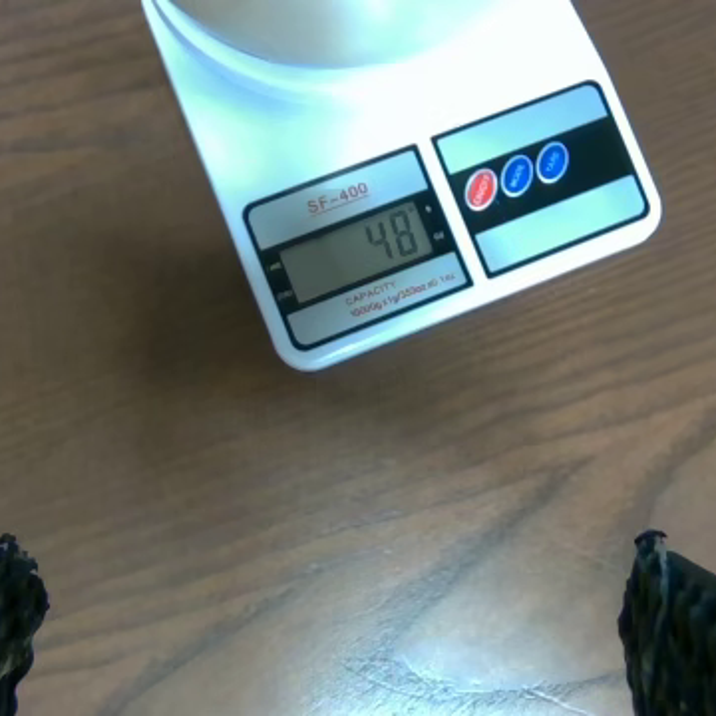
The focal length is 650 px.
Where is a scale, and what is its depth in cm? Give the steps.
Pixel: (432, 178)
Edges: (216, 191), (592, 44)
Size in the image = sqrt((592 - 216)**2 + (191 - 44)**2) = 404 px
Real size ~ 15.2 cm
Distance from the camera = focal length * real size / size in the image = 650 * 15.2 / 404 = 24.5 cm
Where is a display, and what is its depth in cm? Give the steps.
Pixel: (368, 247)
Edges: (289, 275), (424, 227)
Size in the image = sqrt((424 - 289)**2 + (275 - 227)**2) = 143 px
Real size ~ 5.1 cm
Distance from the camera = focal length * real size / size in the image = 650 * 5.1 / 143 = 23.2 cm
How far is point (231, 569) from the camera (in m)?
0.221
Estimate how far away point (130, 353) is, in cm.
23.2
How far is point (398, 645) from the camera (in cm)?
21.9
